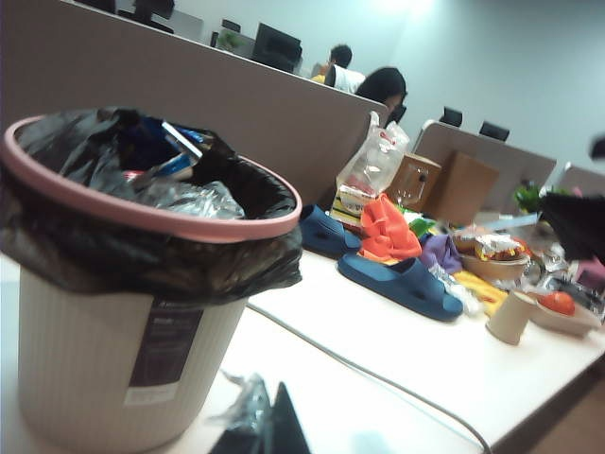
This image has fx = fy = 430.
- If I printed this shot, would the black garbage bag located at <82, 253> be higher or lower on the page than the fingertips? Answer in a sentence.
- In the shot, the black garbage bag located at <82, 253> appears higher than the fingertips.
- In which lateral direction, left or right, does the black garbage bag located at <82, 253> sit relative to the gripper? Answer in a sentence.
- To grasp the black garbage bag located at <82, 253>, the jaws have to slide left.
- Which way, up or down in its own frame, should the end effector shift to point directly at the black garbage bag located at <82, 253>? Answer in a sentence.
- For pointing at the black garbage bag located at <82, 253>, the required vertical shift in the end effector's frame is down.
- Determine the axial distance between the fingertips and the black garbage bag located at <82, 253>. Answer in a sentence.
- Counting only the direction the gripper points, the black garbage bag located at <82, 253> is ahead of the jaw tips by 16.3 centimetres.
